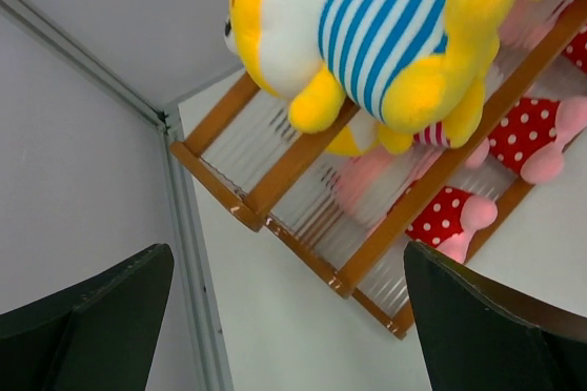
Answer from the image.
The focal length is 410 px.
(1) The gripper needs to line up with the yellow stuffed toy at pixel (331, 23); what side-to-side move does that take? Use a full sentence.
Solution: For the fingers to line up with the yellow stuffed toy at pixel (331, 23), the hand should shift 1.0 inches right.
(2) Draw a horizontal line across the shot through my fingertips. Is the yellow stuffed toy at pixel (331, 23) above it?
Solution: Yes.
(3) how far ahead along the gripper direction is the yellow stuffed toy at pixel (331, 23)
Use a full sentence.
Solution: The along-axis distance from the fingertips to the yellow stuffed toy at pixel (331, 23) works out to 6.3 inches.
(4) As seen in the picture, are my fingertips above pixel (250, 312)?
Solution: Yes.
